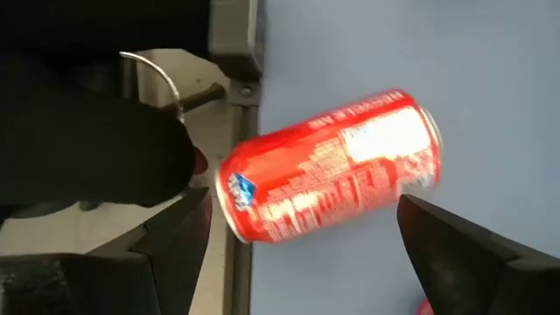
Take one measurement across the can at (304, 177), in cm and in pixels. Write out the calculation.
Actual span ≈ 11.6 cm
Endpoints: (222, 207), (437, 129)
Span in the image = √((437 − 222)² + (207 − 129)²) = 229 px
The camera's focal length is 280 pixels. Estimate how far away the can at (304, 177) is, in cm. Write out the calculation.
Distance = focal length × actual span / span in the image = 280 × 11.6 / 229 = 14.2 cm
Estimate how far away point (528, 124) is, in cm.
20.3
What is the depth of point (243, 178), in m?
0.145
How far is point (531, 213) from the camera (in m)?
0.196
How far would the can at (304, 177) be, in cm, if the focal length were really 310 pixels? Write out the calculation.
Distance = focal length × actual span / span in the image = 310 × 11.6 / 229 = 15.7 cm
